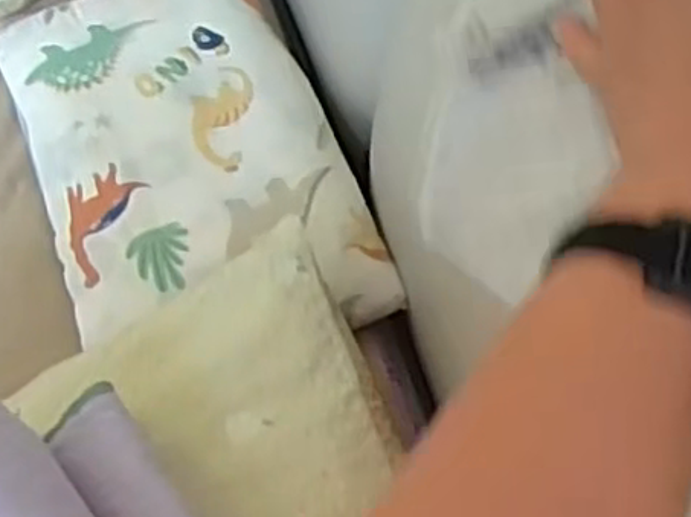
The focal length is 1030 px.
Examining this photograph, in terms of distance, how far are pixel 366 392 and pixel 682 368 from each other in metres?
0.403

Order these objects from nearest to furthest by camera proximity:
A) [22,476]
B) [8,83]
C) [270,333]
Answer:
[22,476], [270,333], [8,83]

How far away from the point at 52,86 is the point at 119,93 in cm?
7.2

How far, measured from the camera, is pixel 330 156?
919 mm

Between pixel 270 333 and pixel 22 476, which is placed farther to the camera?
pixel 270 333

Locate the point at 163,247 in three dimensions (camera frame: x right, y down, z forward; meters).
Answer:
(-0.154, -0.009, 0.867)

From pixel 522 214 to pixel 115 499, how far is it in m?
0.290

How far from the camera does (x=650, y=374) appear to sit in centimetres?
35.6

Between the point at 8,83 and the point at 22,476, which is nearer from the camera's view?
the point at 22,476

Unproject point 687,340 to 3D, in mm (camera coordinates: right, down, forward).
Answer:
(120, 29, 371)

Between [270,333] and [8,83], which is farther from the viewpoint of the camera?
[8,83]

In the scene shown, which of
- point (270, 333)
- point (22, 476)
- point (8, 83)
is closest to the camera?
point (22, 476)

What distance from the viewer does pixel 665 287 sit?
0.374 meters

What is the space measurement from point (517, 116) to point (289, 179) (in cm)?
36.1

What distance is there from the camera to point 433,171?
65.4 cm

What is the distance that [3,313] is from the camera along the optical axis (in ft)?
2.938

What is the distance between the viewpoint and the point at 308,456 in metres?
0.715

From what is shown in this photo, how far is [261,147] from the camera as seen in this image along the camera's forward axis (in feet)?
2.997

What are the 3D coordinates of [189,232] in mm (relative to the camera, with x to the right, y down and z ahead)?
(-134, -22, 878)

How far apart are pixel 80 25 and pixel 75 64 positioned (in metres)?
0.046

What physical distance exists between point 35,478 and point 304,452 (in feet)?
0.720

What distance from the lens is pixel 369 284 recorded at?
2.822 ft

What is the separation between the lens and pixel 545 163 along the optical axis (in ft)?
1.797
